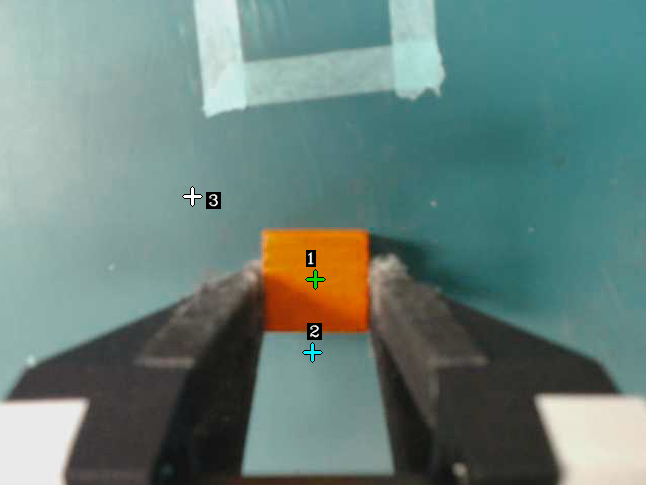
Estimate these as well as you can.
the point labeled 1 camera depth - 153 mm
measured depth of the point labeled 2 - 180 mm
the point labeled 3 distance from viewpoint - 179 mm
